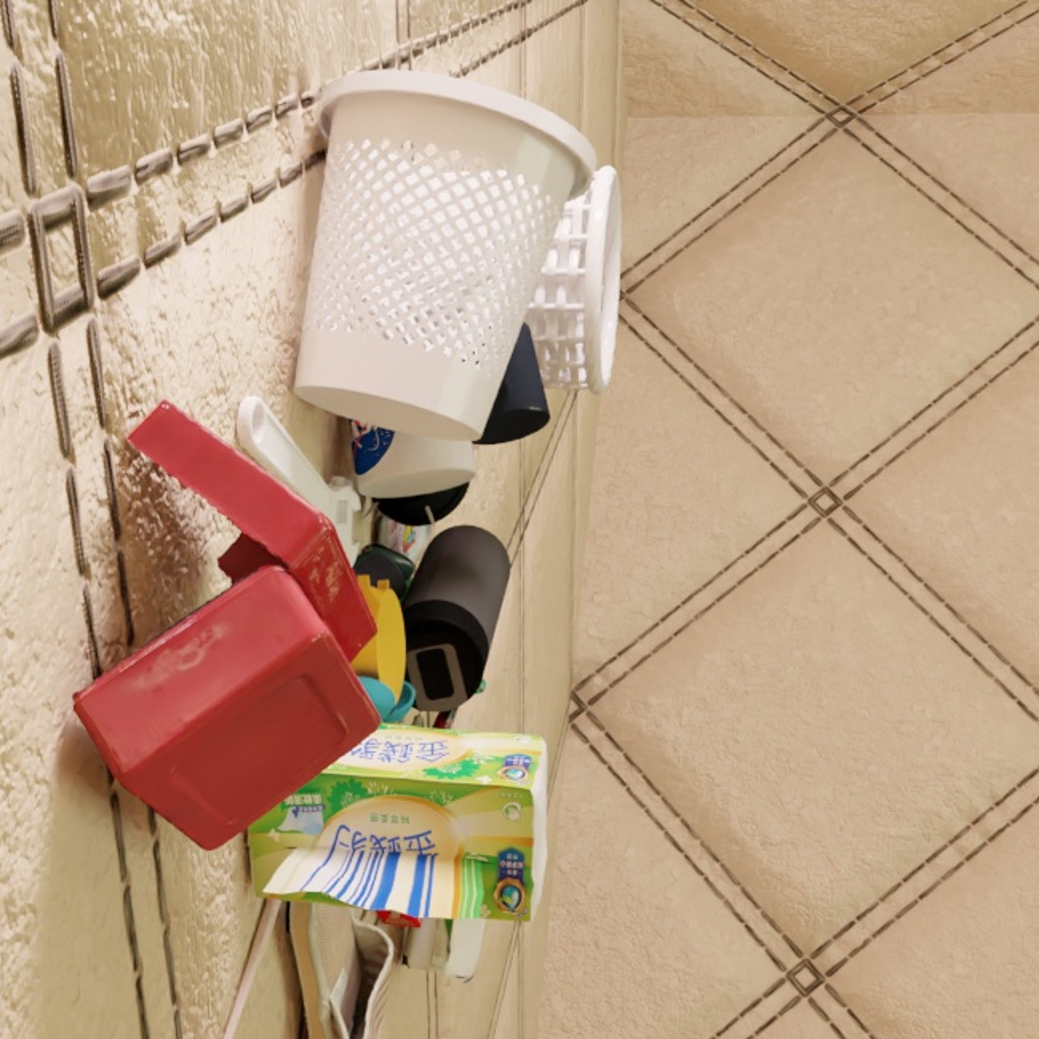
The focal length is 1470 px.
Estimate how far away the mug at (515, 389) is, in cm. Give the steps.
Edges: (528, 325), (479, 445)
Real size across the view ≈ 10.1 cm
Size in the image = √((528 − 479)² + (445 − 325)²) = 130 px
Depth = focal length × real size ÷ size in the image = 1470 × 10.1 ÷ 130 = 114.2 cm
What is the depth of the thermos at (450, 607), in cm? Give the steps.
Edges: (472, 525), (424, 712)
Real size across the view ≈ 16.3 cm
Size in the image = √((472 − 424)² + (712 − 525)²) = 193 px
Depth = focal length × real size ÷ size in the image = 1470 × 16.3 ÷ 193 = 124.2 cm
